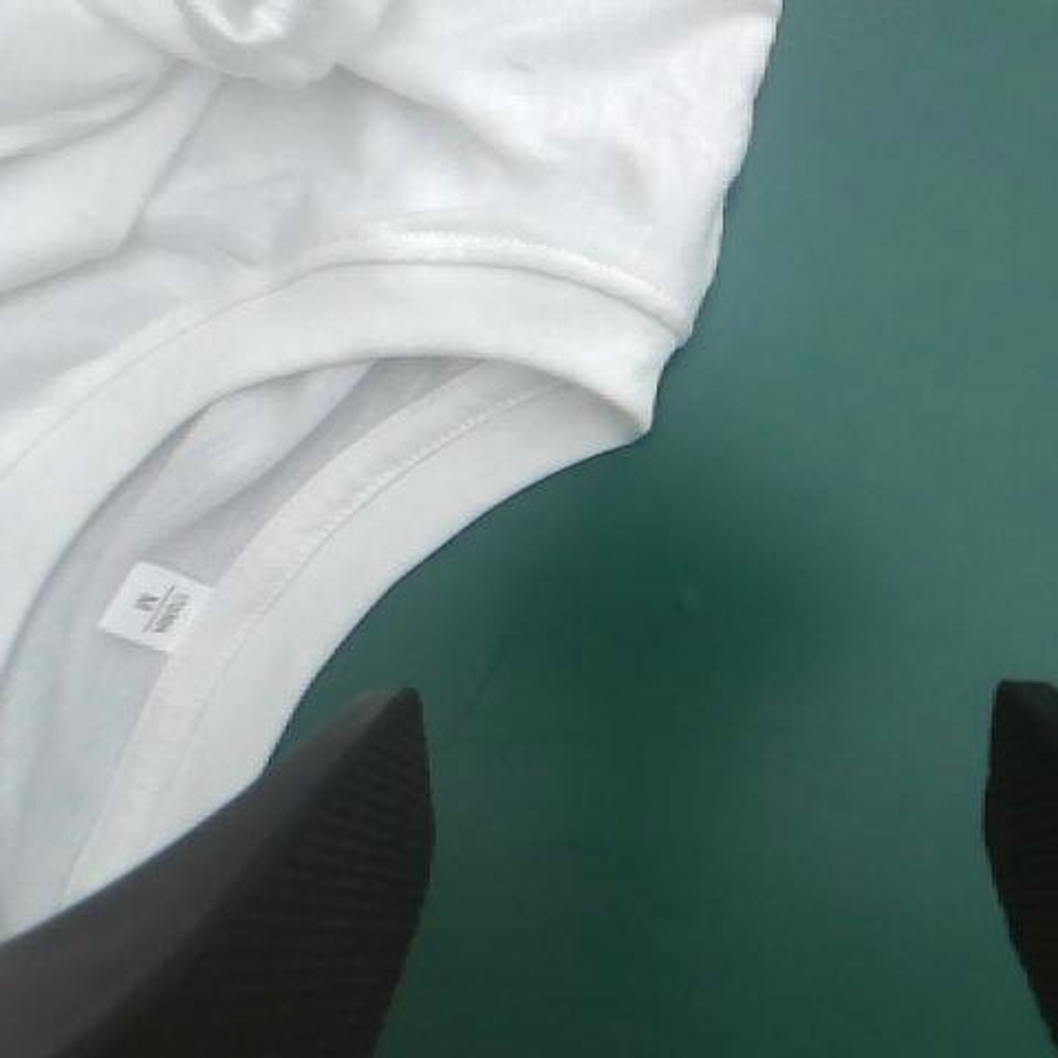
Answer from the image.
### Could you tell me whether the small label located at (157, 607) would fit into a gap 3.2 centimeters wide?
yes

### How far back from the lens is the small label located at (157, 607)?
roughly 8.8 inches

